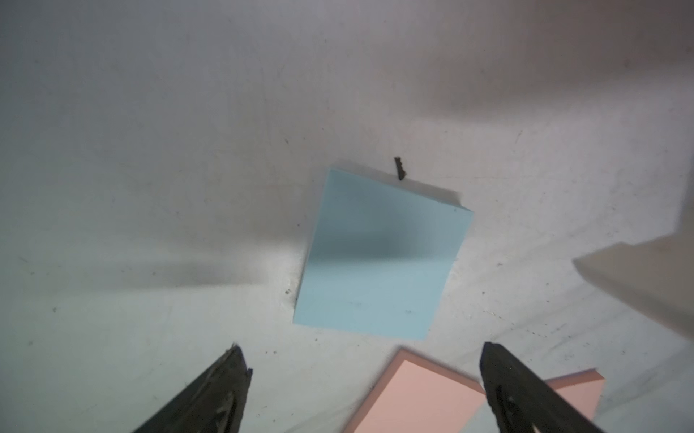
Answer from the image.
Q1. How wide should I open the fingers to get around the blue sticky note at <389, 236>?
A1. roughly 7.7 cm

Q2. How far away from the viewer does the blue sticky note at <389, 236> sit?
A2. Maybe 12.7 cm.

